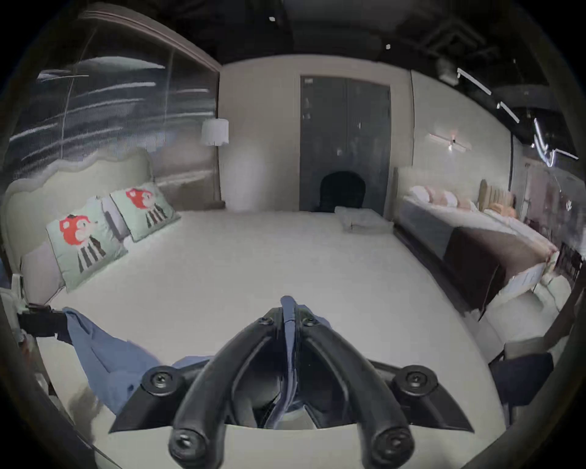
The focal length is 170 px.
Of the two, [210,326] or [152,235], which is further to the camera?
[152,235]

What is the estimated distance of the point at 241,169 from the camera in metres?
2.625

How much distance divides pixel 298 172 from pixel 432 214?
6.426 ft

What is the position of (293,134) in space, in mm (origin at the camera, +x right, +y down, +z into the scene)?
(1, -1540, 2361)

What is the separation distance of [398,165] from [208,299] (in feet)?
10.039

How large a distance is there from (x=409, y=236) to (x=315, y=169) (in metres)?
1.700

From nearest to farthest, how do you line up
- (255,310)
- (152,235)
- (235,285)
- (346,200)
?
(255,310) → (235,285) → (152,235) → (346,200)

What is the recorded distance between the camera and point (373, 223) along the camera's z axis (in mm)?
926

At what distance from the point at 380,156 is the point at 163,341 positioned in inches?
121.02

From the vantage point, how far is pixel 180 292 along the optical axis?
17.71 inches

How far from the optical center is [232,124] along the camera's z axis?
2.345 m

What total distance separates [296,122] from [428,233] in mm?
2356

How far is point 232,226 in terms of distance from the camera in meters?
0.967

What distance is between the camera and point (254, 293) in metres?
0.476

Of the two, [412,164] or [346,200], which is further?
[412,164]

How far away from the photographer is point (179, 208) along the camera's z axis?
179.1cm

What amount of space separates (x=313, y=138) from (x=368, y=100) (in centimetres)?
111.7

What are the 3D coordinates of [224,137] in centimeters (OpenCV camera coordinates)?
(-85.9, -122.8, 184.5)

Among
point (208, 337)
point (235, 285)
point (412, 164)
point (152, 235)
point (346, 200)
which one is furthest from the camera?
point (412, 164)

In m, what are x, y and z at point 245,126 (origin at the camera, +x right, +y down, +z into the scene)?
(-0.755, -1.724, 2.351)

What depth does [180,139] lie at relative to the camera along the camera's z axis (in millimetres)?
1633

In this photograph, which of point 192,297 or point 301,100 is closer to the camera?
point 192,297

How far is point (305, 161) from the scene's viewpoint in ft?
8.279
